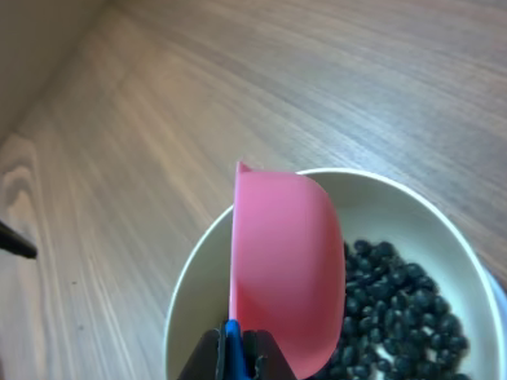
To line up with the bowl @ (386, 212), the gripper must shift right.
Along where the gripper points, the separation between its tips and the bowl is 13.0 centimetres.
The lateral offset of the pink scoop from the gripper fingertips is 1.4 centimetres right.
Viewed through the wrist-mounted camera, the pink scoop is displaced vertically from the gripper's boresight by 0.8 centimetres up.
